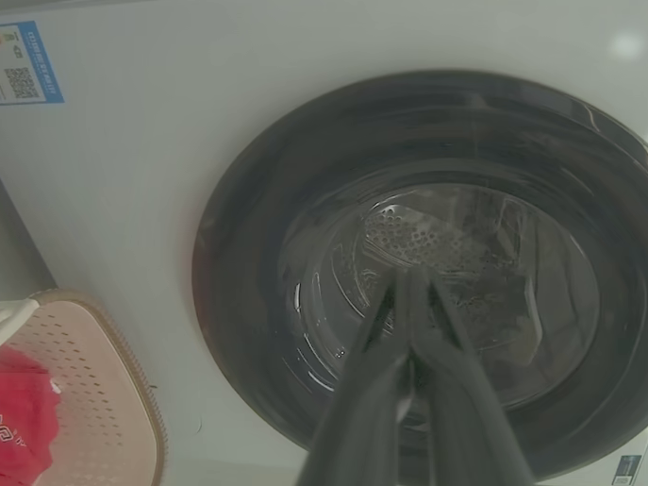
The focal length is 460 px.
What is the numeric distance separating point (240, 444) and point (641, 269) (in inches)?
22.30

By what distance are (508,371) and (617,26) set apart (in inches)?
13.90

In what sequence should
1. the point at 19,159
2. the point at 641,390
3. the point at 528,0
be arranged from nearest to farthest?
the point at 528,0 → the point at 641,390 → the point at 19,159

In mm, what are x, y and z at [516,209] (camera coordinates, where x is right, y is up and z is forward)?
(172, 30, 392)

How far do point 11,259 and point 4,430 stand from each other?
0.194m

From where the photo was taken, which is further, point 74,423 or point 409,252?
point 74,423

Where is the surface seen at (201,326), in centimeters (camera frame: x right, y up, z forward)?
(-12.0, -8.4, 49.4)

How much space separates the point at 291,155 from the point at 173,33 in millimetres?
135

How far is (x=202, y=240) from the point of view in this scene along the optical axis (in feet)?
1.455

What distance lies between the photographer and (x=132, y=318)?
585 millimetres

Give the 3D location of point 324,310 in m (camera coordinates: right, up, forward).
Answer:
(0.001, -0.072, 0.492)

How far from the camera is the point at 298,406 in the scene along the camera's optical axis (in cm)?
50.3

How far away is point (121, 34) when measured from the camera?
16.04 inches

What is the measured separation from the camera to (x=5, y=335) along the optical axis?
387mm

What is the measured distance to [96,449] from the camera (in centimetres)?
58.9

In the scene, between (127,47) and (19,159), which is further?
(19,159)

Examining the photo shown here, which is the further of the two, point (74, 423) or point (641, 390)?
point (74, 423)

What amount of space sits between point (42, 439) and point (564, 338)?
21.21 inches

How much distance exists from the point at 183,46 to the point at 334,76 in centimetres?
12.5

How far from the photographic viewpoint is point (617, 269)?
0.371 meters

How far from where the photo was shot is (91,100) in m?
0.446

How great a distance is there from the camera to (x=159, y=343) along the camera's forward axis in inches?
23.48

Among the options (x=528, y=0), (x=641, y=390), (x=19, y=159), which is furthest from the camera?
(x=19, y=159)
